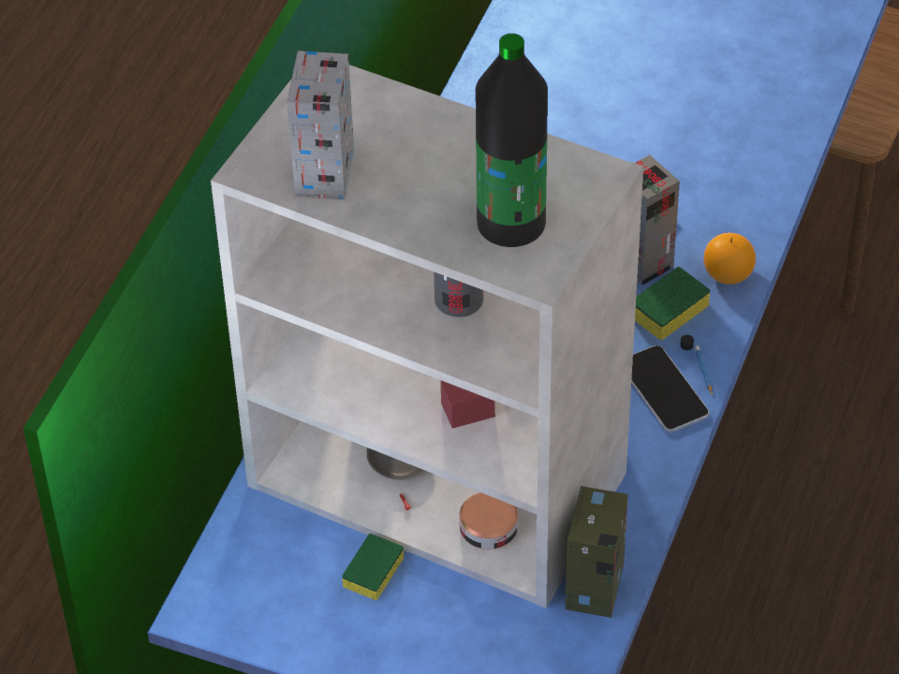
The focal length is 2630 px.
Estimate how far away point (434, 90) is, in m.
4.798
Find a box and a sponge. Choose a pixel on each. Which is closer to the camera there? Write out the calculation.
Box: pixel (320, 124), depth ~ 329.0 cm
Sponge: pixel (670, 302), depth ~ 407.9 cm
Compare the depths: 329.0 < 407.9
Closer: box
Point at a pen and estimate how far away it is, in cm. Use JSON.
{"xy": [703, 368], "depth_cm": 403.0}
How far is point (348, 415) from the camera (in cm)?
369.8
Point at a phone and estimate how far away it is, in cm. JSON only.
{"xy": [666, 390], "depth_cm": 400.2}
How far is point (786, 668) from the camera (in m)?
4.761
